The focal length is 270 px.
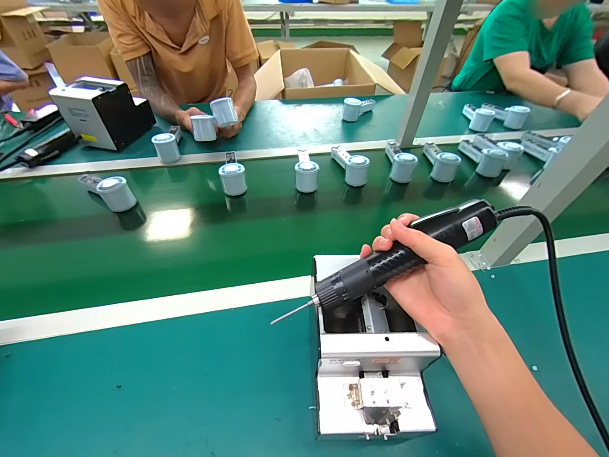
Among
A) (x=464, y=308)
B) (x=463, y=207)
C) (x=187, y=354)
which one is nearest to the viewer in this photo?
(x=464, y=308)

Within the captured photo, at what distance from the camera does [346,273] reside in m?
0.286

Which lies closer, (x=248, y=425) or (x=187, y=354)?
(x=248, y=425)

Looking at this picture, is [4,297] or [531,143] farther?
[4,297]

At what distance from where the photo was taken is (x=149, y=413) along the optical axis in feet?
1.146

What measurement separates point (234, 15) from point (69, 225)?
53.73 inches

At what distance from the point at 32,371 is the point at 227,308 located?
0.275m

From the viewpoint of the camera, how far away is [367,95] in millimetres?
1104

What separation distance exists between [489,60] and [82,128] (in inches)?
57.07

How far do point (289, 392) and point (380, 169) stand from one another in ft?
2.157

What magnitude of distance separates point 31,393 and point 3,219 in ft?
4.561

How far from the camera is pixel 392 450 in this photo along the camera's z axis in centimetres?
32.8

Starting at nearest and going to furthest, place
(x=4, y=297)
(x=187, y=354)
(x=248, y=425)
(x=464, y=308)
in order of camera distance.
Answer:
(x=464, y=308) < (x=248, y=425) < (x=187, y=354) < (x=4, y=297)

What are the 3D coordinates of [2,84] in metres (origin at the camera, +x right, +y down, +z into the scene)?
(-1.081, -0.514, 0.957)

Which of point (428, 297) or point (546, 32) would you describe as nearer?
point (428, 297)

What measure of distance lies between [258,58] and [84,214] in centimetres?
195.6

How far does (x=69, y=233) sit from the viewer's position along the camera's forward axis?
4.824 feet

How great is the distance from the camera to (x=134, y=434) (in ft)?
1.102

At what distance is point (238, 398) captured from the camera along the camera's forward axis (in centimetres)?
36.1

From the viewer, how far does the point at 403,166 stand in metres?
0.676

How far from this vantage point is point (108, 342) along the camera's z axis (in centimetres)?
41.4

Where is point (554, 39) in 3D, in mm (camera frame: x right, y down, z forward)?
(996, -752, 1063)

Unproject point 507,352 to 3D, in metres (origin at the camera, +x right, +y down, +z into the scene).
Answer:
(0.192, 0.117, 0.253)
